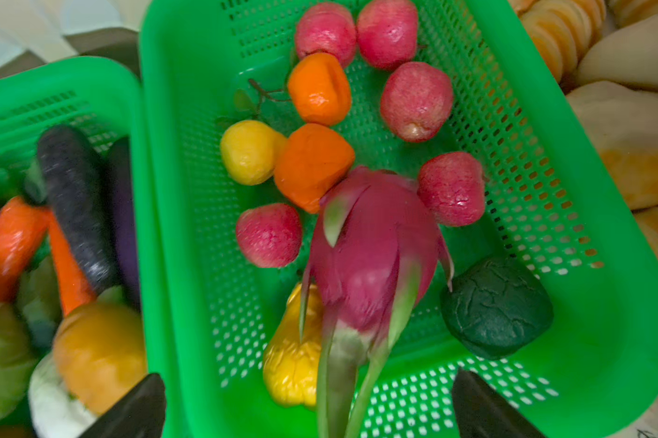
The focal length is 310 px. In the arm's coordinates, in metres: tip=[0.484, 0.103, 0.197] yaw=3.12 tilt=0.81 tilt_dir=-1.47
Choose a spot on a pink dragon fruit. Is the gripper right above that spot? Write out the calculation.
Pink dragon fruit: pixel (379, 245)
Spot straight below the gripper: (326, 361)
Gap right in the picture ≈ 0.033 m
Gap up in the picture ≈ 0.061 m
Picture right, in the arm's axes = (cos(yaw), sin(yaw)) = (cos(3.12), sin(3.12)) = (-1.000, 0.022)
Picture up, in the arm's axes = (-sin(yaw), cos(yaw)) = (-0.022, -1.000)
Move = gap right * picture right + gap up * picture up = 0.033 * (-1.000, 0.022) + 0.061 * (-0.022, -1.000) = (-0.034, -0.060) m
Goal = tip + move = (0.484, 0.103) + (-0.034, -0.060) = (0.450, 0.043) m
Distance to move = sqrt((-0.034)^2 + (-0.060)^2) = 0.069 m
Lined up (within 0.02 m)? 0.069 >= 0.02, so no
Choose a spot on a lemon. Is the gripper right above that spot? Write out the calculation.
Lemon: pixel (254, 144)
Spot straight below the gripper: (326, 361)
Gap right in the picture ≈ -0.059 m
Gap up in the picture ≈ 0.153 m
Picture right, in the arm's axes = (cos(yaw), sin(yaw)) = (cos(3.12), sin(3.12)) = (-1.000, 0.022)
Picture up, in the arm's axes = (-sin(yaw), cos(yaw)) = (-0.022, -1.000)
Move = gap right * picture right + gap up * picture up = -0.059 * (-1.000, 0.022) + 0.153 * (-0.022, -1.000) = (0.056, -0.154) m
Goal = tip + move = (0.484, 0.103) + (0.056, -0.154) = (0.540, -0.051) m
Distance to move = sqrt(0.056^2 + (-0.154)^2) = 0.164 m
Lined up (within 0.02 m)? 0.164 >= 0.02, so no
